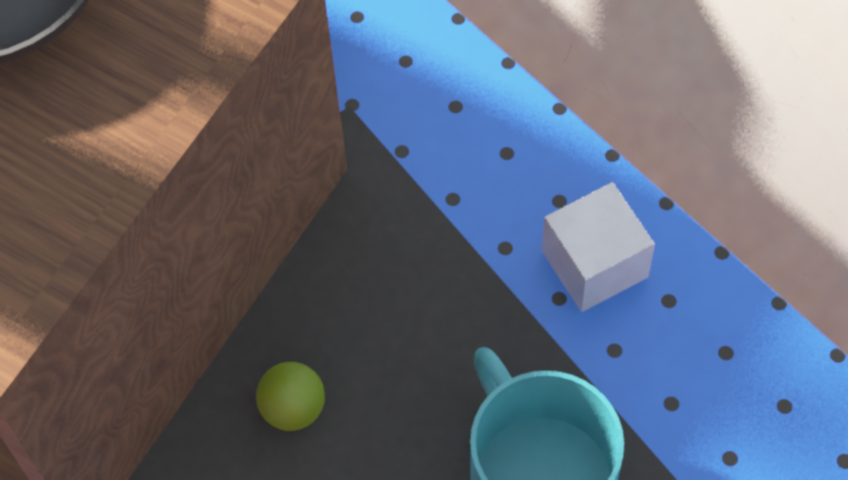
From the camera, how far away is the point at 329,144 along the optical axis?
121.2 cm

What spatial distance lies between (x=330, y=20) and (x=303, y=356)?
10.08 inches

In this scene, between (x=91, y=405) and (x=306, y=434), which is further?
(x=306, y=434)

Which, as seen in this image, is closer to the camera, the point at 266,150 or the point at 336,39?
the point at 266,150

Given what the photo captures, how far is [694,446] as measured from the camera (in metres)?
1.179

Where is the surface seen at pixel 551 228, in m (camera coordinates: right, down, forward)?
(0.081, -0.007, 1.193)

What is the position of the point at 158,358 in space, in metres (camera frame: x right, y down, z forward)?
(-0.159, 0.071, 1.122)

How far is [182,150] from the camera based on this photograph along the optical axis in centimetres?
100.7

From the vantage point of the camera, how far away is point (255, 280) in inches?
47.70

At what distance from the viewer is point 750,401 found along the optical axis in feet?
3.910

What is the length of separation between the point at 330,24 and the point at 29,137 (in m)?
0.355

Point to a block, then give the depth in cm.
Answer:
(597,246), 118.5 cm

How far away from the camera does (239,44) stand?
1035mm

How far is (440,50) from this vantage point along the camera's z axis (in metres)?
1.310

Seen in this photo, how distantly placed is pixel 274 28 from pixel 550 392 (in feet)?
0.933

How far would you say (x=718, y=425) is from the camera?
1.185 meters

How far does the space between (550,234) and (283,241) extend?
17.4 cm

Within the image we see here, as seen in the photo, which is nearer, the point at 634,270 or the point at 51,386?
the point at 51,386
